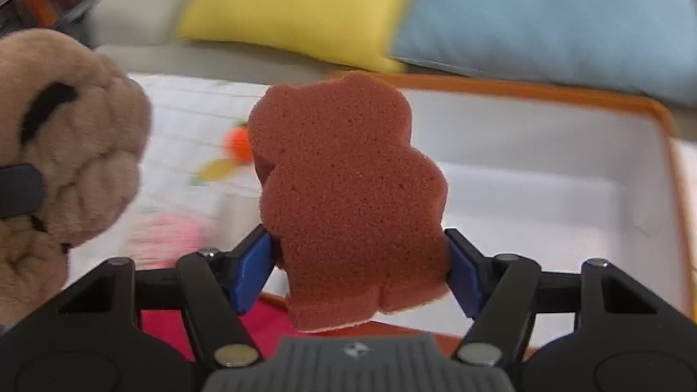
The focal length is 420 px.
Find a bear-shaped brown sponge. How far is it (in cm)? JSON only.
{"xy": [349, 186], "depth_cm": 12.8}
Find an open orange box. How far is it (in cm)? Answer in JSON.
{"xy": [670, 152], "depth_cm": 25.5}
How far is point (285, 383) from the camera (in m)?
0.049
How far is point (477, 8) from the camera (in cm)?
45.5
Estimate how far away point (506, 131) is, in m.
0.359
